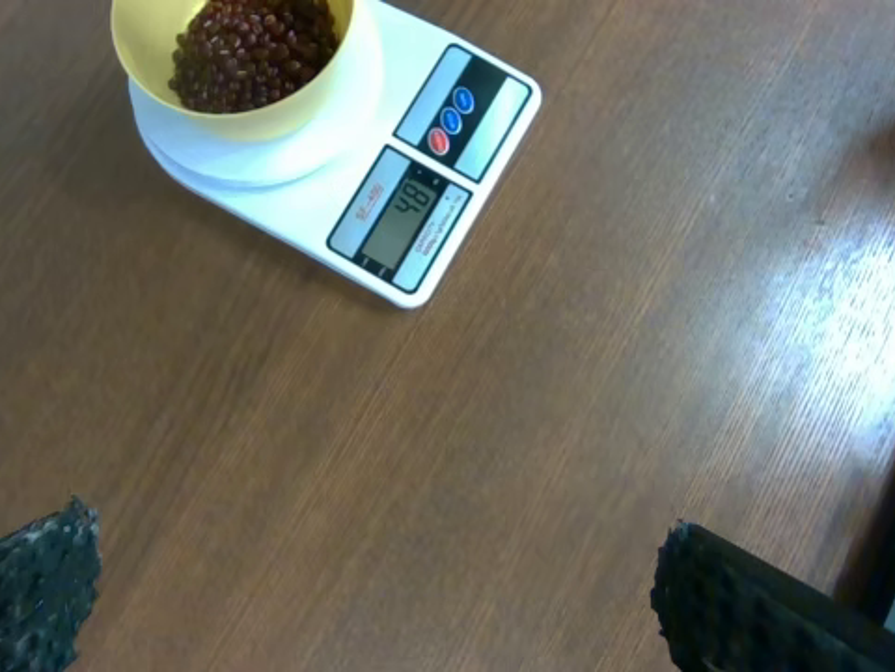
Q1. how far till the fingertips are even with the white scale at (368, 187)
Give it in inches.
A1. 10.3in.

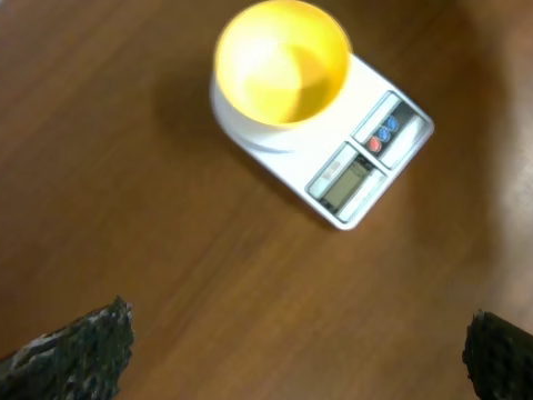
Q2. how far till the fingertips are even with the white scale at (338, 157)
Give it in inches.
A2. 11.0in.

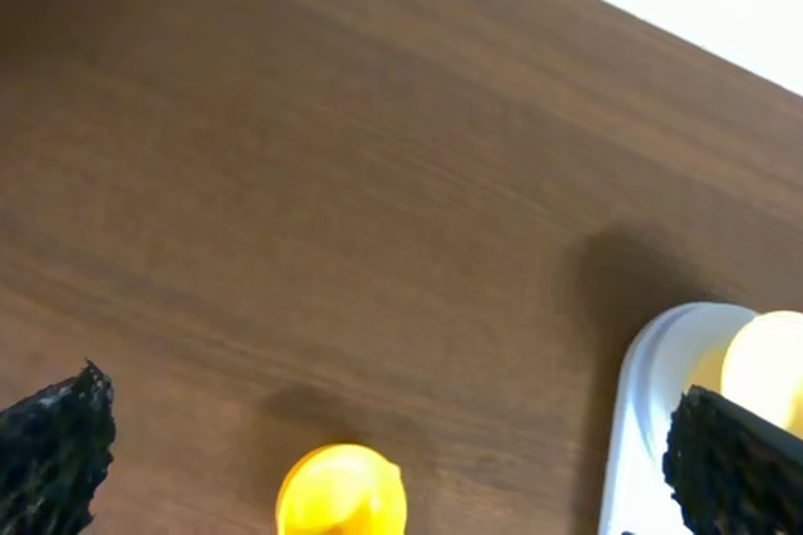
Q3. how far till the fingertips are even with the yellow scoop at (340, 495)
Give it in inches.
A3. 5.6in.

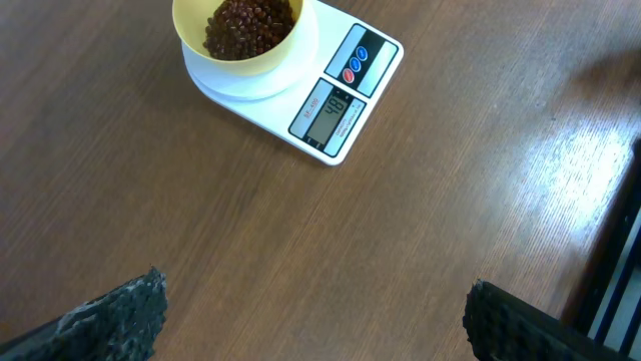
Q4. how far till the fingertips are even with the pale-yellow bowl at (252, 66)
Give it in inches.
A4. 9.2in.

